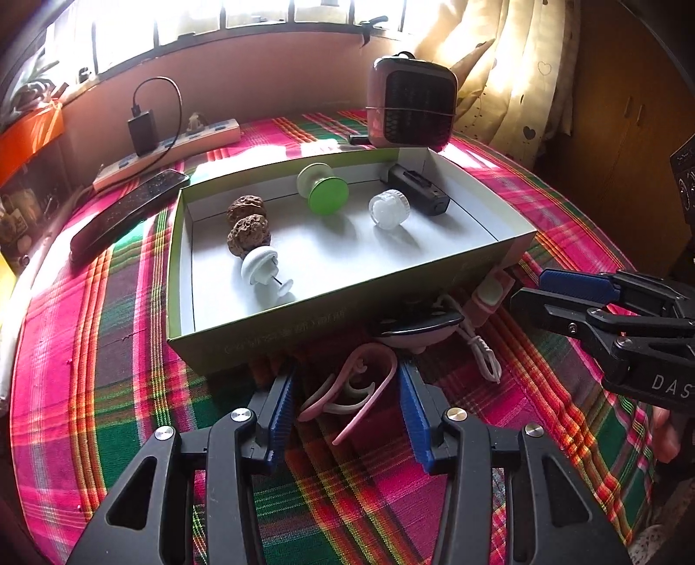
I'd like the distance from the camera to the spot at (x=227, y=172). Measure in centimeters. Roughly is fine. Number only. 26
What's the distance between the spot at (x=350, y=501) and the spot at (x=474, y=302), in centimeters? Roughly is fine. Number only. 12
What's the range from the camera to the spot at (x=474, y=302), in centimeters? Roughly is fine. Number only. 14
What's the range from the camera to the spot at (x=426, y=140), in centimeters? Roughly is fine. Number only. 29
